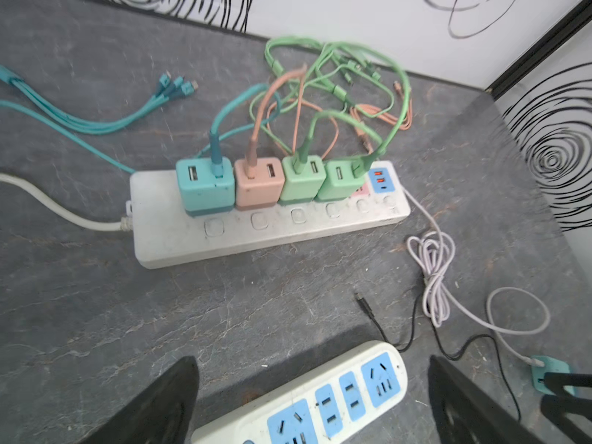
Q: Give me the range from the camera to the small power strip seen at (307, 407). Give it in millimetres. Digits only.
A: 202
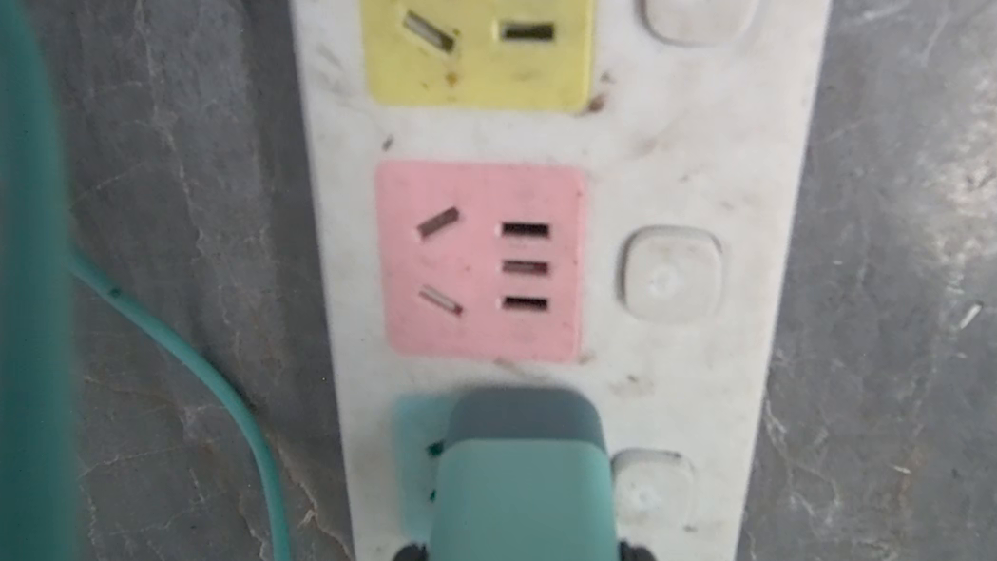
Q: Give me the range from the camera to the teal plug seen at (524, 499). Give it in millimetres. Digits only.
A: 90
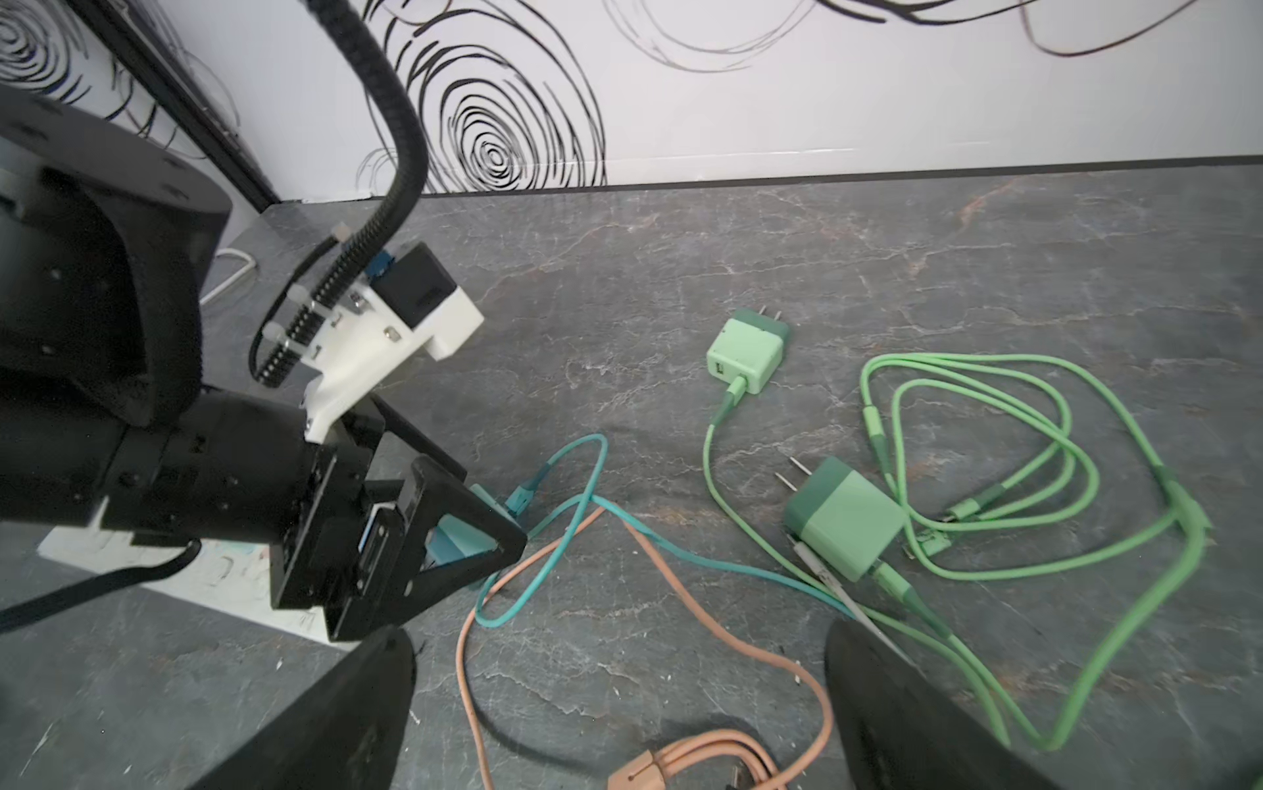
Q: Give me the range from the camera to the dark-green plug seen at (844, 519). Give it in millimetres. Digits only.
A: 224
